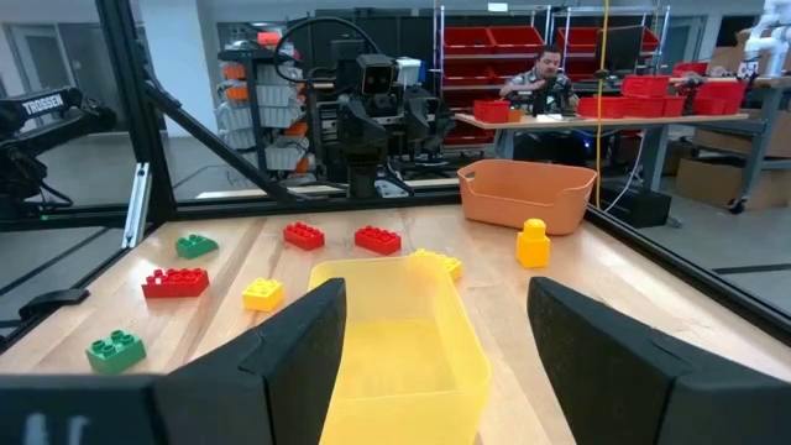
Horizontal direction for moving the yellow bin @ x=418, y=351 to the red block @ x=174, y=283? (left/right) -> Left.
Down or up in the picture: which way must the yellow bin @ x=418, y=351 go to end up at the red block @ x=174, y=283? -> Up.
To get to the yellow bin @ x=418, y=351 in this view, which way must the yellow block @ x=262, y=296 slide, left or right? -> Right.
